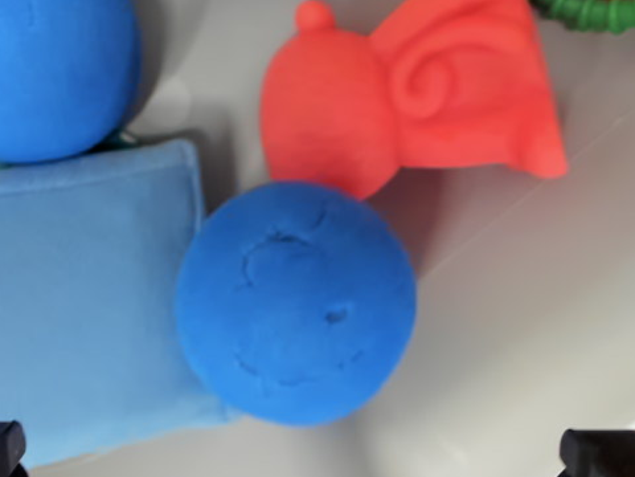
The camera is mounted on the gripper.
Operator: Checking: how far is the spot at (160, 243) from my camera right now? Tell me briefly.
Robot: The camera is 7.3 inches from the spot at (160, 243).
Operator: Checking: how far is the spot at (474, 351) from my camera right now? Tell me briefly.
Robot: The camera is 7.2 inches from the spot at (474, 351).
Operator: Checking: how far is the spot at (585, 66) from my camera right now? Tell me briefly.
Robot: The camera is 8.2 inches from the spot at (585, 66).
Operator: Checking: how far is the spot at (36, 370) from my camera right now? Tell me briefly.
Robot: The camera is 6.5 inches from the spot at (36, 370).
